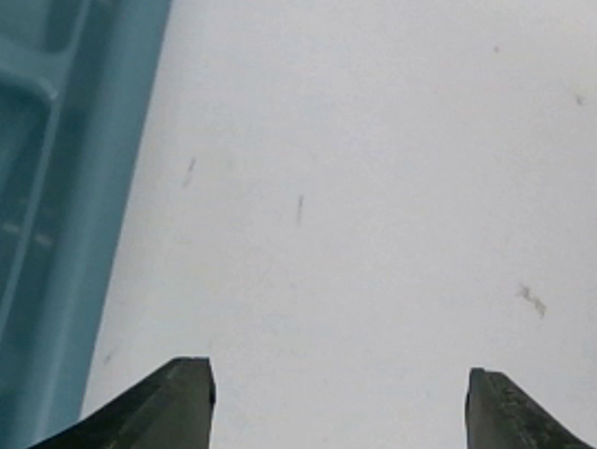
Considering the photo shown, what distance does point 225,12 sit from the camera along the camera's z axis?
482 mm

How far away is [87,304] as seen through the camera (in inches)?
11.94

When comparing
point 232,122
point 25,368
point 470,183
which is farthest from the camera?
point 470,183

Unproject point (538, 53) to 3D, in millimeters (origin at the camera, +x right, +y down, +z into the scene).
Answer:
(171, -121, 613)

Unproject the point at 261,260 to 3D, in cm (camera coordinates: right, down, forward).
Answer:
(-1.9, 1.9, 45.1)

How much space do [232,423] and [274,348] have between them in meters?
0.04

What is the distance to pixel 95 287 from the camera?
0.31 m

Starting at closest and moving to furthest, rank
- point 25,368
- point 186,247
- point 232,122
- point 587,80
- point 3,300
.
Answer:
point 25,368 → point 3,300 → point 186,247 → point 232,122 → point 587,80

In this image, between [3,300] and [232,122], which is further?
[232,122]

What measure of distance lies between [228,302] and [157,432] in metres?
0.32

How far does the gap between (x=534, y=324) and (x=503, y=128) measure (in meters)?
0.13

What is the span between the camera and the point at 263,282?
1.467ft

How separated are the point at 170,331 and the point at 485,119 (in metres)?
0.27

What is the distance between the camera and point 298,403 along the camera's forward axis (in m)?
0.44

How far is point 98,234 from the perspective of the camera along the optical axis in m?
0.31

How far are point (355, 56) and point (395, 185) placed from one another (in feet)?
0.27

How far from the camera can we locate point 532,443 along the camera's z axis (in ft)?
0.32

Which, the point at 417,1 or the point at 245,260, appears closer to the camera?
the point at 245,260

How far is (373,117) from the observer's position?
20.35 inches

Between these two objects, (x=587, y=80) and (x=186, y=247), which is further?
(x=587, y=80)

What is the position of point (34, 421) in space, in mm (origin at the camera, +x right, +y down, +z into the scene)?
(-86, 65, 285)

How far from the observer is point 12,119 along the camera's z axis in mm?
370

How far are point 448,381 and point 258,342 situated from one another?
124mm
